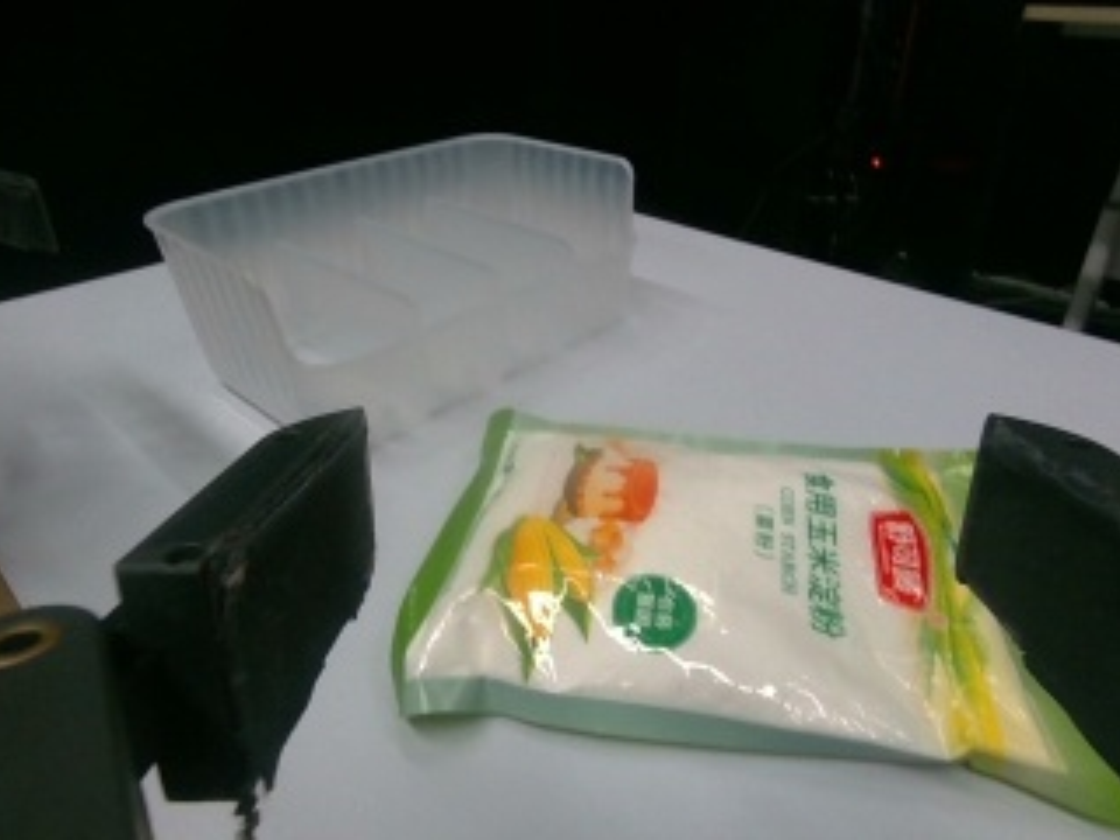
Question: Does a 600 millimeters opening suffice to grasp the container across its width?
Answer: yes

Question: How far is the container at [502, 285] located from the green-and-white snack bag at [687, 589]?
Answer: About 198 millimeters, straight-line.

Question: Which is nearer to us in this shot, the green-and-white snack bag or the container?
Answer: The green-and-white snack bag, it seems.

